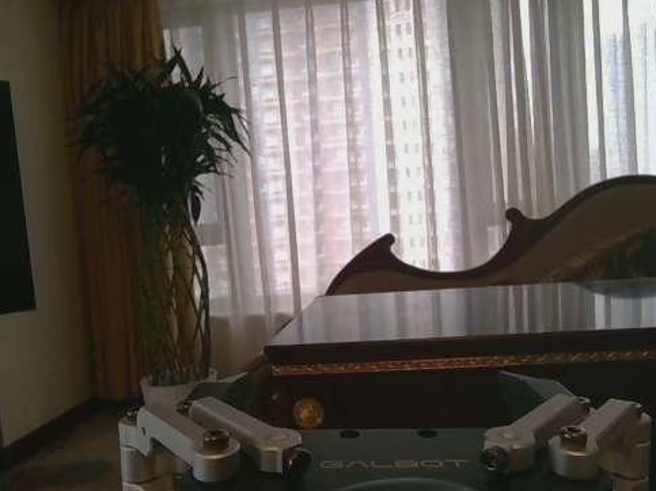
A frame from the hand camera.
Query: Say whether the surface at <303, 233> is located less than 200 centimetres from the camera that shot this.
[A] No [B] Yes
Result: [A]
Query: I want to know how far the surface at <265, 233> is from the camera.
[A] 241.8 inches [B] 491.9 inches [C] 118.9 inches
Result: [C]
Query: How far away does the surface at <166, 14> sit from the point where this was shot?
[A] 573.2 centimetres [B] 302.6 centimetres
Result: [B]
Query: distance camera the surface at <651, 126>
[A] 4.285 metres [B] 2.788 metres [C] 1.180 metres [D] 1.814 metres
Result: [B]
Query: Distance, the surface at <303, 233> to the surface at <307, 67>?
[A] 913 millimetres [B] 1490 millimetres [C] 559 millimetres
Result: [A]
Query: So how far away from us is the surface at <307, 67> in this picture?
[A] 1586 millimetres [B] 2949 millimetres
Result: [B]
